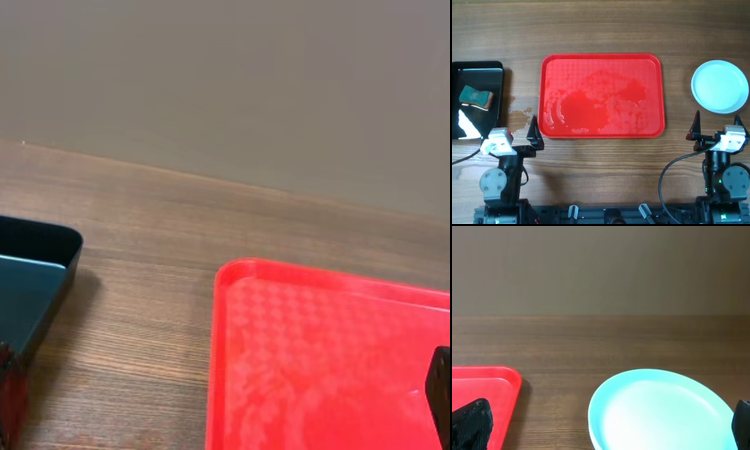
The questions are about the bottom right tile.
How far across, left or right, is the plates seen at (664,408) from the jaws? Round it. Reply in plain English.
Centering the tool tip on the plates seen at (664,408) calls for a sideways translation of 7cm to the right.
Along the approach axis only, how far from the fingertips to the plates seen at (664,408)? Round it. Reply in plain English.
The remaining forward travel before the fingers are even with the plates seen at (664,408) is 19cm.
